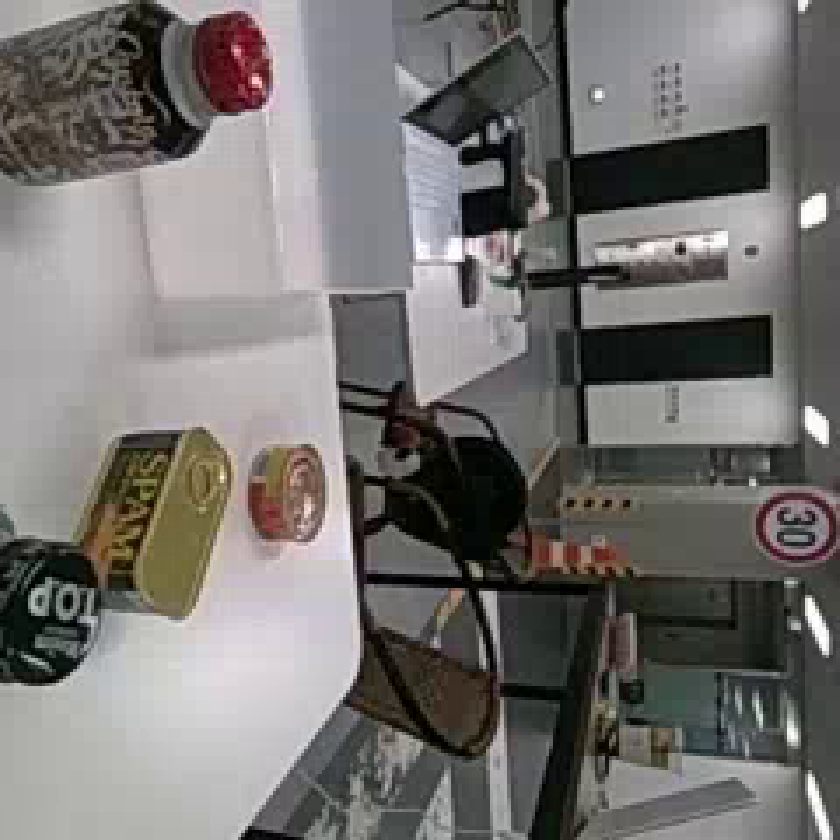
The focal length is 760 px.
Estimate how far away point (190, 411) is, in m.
0.491
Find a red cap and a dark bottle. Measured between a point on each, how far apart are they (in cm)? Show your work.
Red cap: pixel (232, 54), depth ≈ 30.3 cm
Dark bottle: pixel (99, 96), depth ≈ 31.7 cm
Offset in the image plane ≈ 5.8 cm
Depth offset = 31.7 − 30.3 = 1.4 cm
Total distance = √(offset in the image plane² + depth offset²) = √(5.8² + 1.4²) = 6.0 cm
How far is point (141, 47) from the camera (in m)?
0.307
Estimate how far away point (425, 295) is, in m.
1.387
